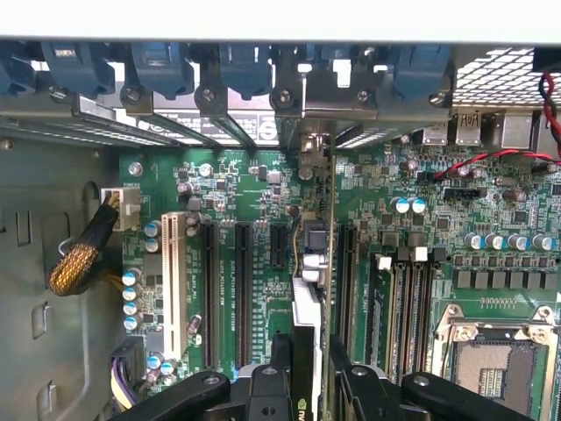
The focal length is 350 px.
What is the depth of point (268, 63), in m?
0.083
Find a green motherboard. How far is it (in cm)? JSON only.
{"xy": [255, 175], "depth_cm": 20.2}
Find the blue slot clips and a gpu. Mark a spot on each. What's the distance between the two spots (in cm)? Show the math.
Blue slot clips: pixel (246, 66), depth: about 7.9 cm
Gpu: pixel (313, 264), depth: about 14.8 cm
Offset across the image: about 6.0 cm
Depth offset = 14.8 - 7.9 = 6.9 cm
Distance = sqrt(offset across the image^2 + depth offset^2) = sqrt(6.0^2 + 6.9^2) = 9.1 cm
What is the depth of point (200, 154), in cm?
20.1
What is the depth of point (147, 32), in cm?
5.1
